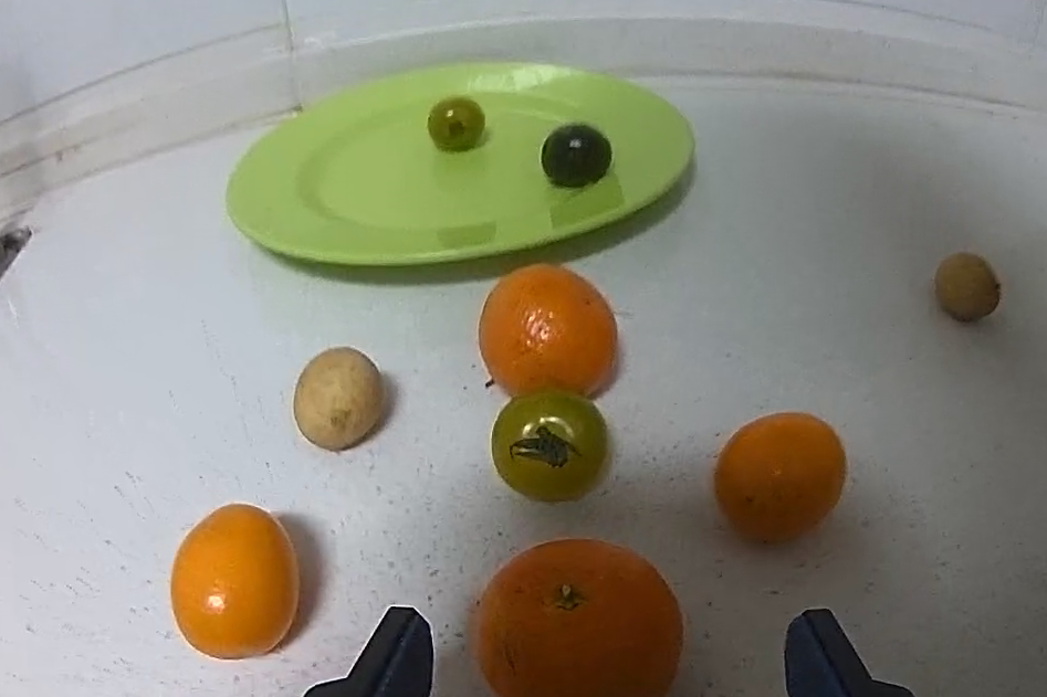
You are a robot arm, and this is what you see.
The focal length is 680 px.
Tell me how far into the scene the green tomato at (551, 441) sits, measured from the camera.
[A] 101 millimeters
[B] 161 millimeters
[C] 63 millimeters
B

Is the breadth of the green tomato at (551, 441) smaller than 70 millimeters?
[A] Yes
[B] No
A

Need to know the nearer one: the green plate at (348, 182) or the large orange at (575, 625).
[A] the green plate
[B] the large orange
B

